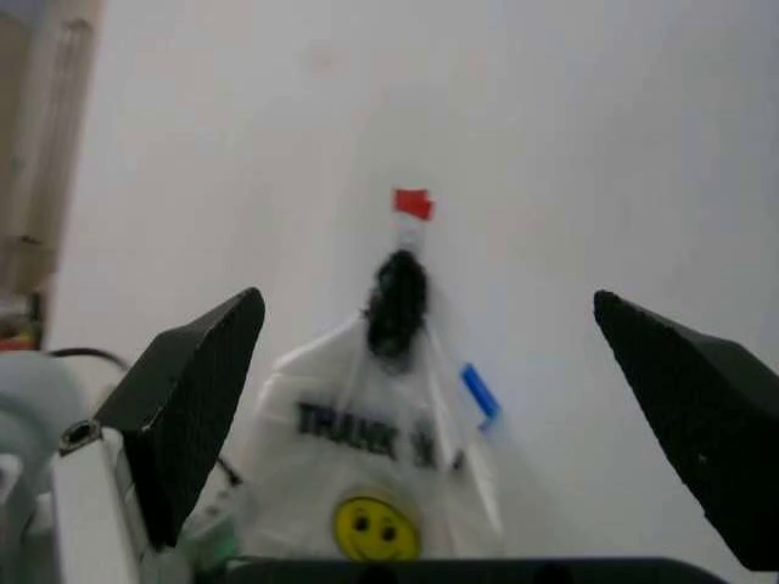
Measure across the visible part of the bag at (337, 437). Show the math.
Physical size ≈ 31.4 cm
Edges: (251, 436), (484, 440)
Apparent size = √((484 - 251)² + (440 - 436)²) = 233 px
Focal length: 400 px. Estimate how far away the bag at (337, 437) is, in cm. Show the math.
Distance = focal length × physical size / apparent size = 400 × 31.4 / 233 = 53.9 cm
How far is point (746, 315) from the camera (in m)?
0.41
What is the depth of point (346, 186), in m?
0.62
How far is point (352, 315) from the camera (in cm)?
58.3
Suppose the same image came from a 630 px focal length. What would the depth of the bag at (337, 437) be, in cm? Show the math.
Distance = focal length × physical size / apparent size = 630 × 31.4 / 233 = 84.9 cm
